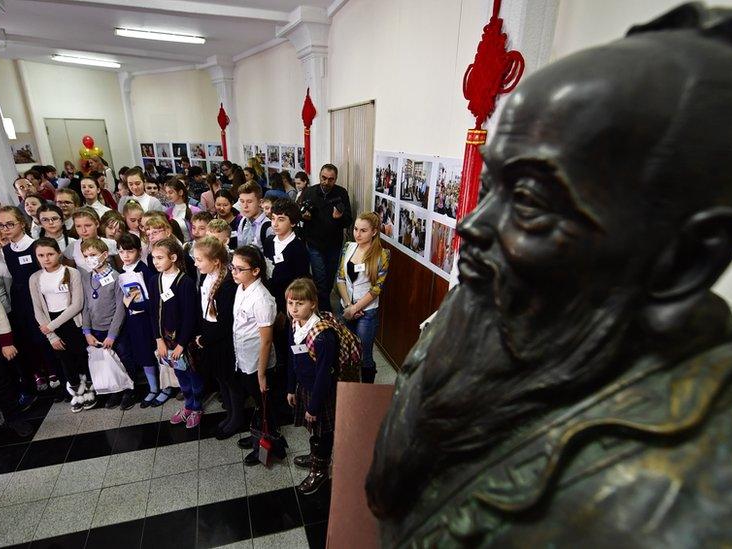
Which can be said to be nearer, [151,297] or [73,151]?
[151,297]

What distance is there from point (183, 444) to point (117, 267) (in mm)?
1463

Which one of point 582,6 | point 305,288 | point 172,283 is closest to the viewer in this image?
point 582,6

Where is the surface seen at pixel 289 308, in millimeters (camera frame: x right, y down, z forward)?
(-434, 190, 2181)

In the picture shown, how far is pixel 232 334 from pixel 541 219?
8.02 feet

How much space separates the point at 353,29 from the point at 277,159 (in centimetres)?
347

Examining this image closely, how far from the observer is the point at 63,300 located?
276cm

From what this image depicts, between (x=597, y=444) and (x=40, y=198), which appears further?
(x=40, y=198)

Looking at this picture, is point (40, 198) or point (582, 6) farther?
point (40, 198)

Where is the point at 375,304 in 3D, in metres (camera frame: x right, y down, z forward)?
(0.06, 0.24, 3.24)

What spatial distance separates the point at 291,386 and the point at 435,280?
131cm

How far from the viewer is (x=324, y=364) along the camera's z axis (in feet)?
6.89

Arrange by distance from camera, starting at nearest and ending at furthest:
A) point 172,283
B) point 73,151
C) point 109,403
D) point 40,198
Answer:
point 172,283
point 109,403
point 40,198
point 73,151

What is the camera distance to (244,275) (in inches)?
94.1

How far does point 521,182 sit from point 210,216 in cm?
345

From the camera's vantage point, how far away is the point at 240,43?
22.8ft

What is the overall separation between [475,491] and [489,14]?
222 centimetres

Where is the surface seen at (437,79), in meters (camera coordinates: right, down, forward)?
(0.48, -1.34, 2.77)

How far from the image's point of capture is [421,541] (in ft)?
2.44

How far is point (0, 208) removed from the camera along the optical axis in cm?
281

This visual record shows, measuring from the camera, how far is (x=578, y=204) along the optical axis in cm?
53

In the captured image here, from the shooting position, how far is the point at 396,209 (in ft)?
11.9

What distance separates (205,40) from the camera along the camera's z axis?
661cm
